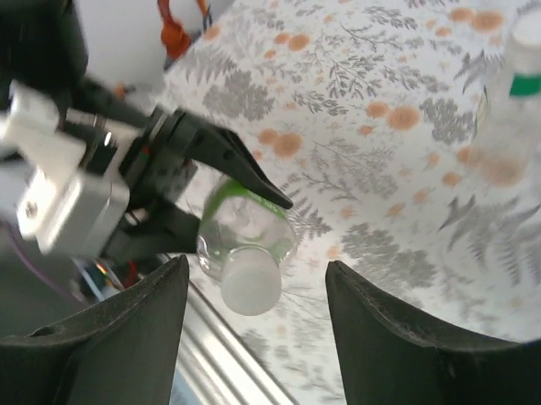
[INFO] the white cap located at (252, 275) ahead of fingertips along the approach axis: 1.9cm.
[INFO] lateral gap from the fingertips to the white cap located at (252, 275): Left by 0.3cm.
